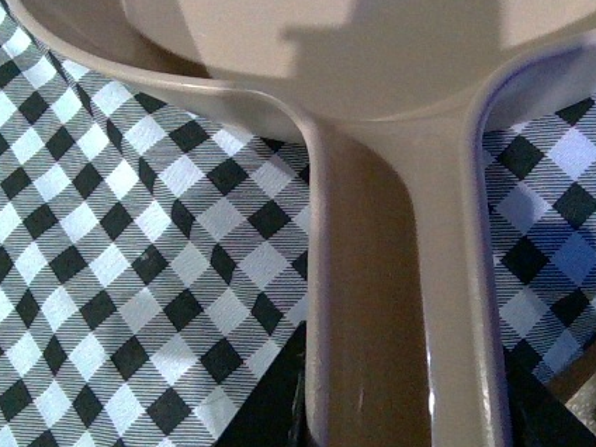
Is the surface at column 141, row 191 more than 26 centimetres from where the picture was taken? No.
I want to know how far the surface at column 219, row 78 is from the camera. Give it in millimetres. 175 millimetres.
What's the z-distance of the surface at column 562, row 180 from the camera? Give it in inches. 5.8 inches.
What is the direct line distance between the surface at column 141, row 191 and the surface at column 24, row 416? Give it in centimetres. 7.9 centimetres.
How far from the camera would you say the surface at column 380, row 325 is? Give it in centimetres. 9.1 centimetres.
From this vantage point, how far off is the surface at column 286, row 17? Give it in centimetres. 17.7 centimetres.
